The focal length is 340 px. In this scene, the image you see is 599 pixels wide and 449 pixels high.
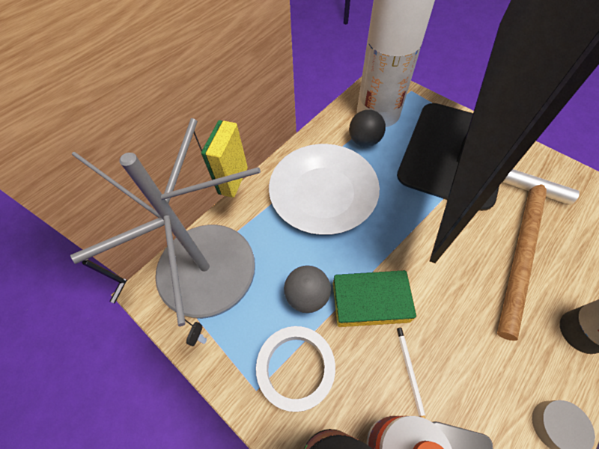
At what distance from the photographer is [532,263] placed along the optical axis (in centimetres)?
51.2

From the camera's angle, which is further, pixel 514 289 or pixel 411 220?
pixel 411 220

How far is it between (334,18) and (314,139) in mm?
1705

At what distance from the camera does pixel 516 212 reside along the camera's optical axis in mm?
577

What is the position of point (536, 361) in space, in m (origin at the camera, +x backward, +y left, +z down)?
(-0.464, -0.321, 0.185)

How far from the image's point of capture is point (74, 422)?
102.8 cm

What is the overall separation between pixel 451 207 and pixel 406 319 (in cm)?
16.2

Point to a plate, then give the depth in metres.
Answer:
(324, 188), 0.605 metres

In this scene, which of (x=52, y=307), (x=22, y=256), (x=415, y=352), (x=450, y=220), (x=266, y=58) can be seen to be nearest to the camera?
(x=450, y=220)

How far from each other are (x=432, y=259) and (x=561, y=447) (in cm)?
25.6

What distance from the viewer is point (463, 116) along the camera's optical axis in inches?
26.47

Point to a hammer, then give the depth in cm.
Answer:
(527,245), 51.9 cm

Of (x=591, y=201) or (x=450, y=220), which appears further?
(x=591, y=201)

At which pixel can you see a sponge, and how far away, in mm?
[373, 298], 478 mm

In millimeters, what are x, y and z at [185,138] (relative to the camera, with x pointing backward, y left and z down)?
(-390, 130, -98)

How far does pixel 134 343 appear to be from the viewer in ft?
3.723

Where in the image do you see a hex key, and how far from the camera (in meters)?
(108,275), 0.396 meters

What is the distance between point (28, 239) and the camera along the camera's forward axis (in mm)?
1341

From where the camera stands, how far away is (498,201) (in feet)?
1.931

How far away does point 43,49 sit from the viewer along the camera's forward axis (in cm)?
50.9

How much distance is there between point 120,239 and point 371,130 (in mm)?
436
